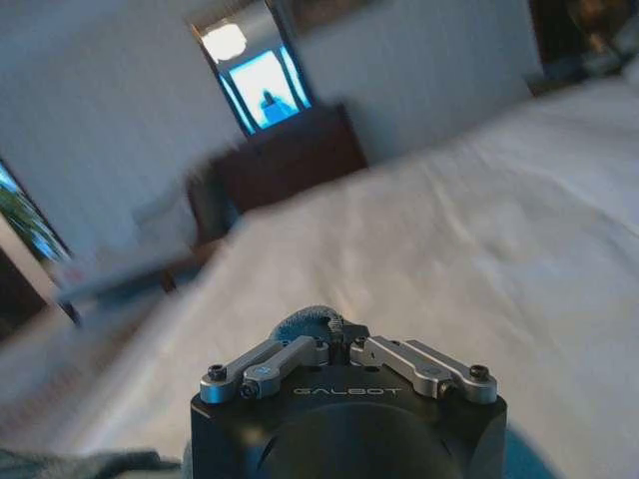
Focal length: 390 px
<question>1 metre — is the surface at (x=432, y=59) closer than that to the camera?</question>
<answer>No.</answer>
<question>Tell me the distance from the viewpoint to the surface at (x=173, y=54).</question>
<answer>About 3.29 metres.</answer>
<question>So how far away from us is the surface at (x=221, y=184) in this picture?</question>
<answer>About 3.50 metres.</answer>
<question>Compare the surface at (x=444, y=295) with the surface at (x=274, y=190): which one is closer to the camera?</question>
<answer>The surface at (x=444, y=295).</answer>
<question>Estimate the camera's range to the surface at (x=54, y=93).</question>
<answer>About 3.50 metres.</answer>
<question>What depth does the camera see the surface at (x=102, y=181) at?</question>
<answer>About 3.80 metres.</answer>
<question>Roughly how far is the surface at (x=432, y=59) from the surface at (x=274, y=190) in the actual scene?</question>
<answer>About 1.66 metres.</answer>
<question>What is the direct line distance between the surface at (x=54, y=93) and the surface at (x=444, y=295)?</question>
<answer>About 4.08 metres.</answer>
